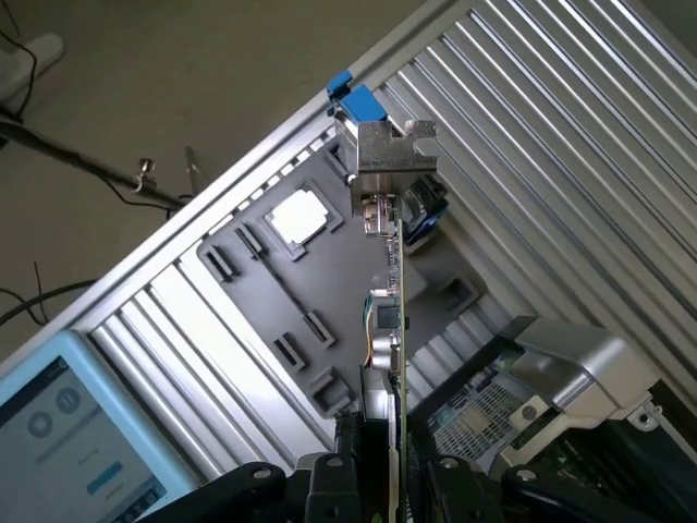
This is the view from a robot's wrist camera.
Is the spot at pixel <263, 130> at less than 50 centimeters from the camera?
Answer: no
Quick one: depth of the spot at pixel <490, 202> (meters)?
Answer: 0.435
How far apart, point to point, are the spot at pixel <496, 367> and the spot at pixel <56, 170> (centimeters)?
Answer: 147.0
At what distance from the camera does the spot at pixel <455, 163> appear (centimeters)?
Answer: 44.0
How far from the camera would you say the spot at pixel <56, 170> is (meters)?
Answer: 1.334
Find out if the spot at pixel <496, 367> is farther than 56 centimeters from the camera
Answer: no
